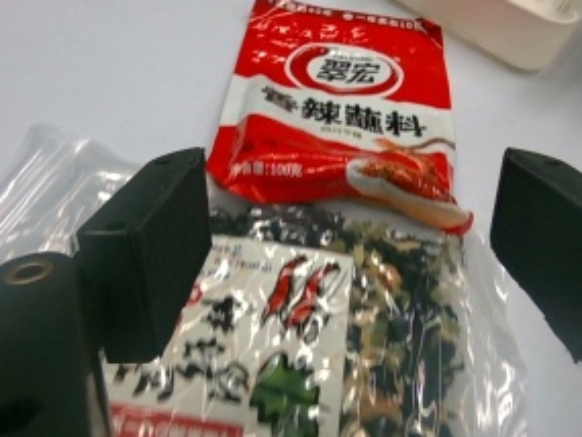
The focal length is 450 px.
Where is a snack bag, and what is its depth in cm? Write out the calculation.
Position in the image: (337, 125)
Opposite edges: (229, 89), (451, 132)
Apparent size = √((451 − 229)² + (132 − 89)²) = 226 px
Real size ≈ 15.2 cm
Distance from the camera = focal length × real size / apparent size = 450 × 15.2 / 226 = 30.3 cm
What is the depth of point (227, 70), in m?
0.32
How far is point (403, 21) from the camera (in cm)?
36.9
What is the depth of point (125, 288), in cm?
7.5
